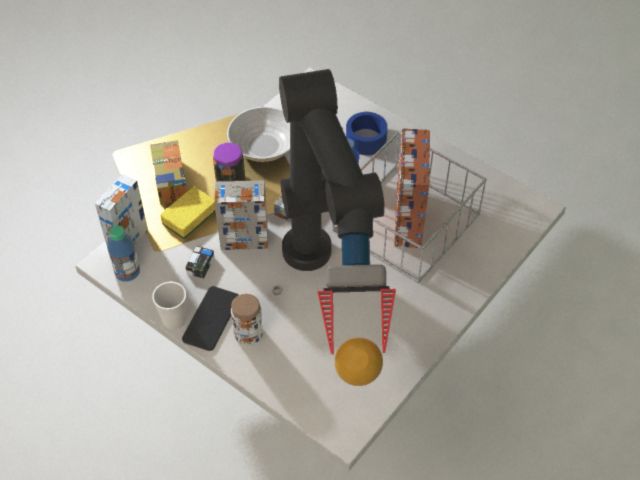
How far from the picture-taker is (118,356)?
282.5 cm

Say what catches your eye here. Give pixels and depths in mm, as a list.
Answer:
- box (122, 209): 2088 mm
- bowl (358, 361): 1704 mm

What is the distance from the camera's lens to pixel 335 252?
2189mm

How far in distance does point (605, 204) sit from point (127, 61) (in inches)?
68.89

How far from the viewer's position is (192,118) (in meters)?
3.41

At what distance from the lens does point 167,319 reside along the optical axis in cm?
202.6

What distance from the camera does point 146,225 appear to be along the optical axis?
2.21 meters

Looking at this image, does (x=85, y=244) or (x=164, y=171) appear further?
(x=85, y=244)

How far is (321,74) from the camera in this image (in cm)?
174.2

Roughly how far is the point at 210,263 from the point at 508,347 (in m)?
1.07

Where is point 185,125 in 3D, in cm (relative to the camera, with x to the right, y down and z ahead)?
(-46.1, -39.2, 339.1)

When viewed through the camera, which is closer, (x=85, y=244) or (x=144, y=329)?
(x=144, y=329)

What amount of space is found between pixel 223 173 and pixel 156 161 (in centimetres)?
15.8

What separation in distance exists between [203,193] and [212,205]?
3.9 cm

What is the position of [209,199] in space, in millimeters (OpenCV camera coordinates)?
(-250, -92, 2239)

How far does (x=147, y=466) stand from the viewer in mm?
2617

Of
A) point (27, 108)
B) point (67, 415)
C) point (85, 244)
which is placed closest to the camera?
point (67, 415)

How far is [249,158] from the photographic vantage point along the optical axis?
2.31m
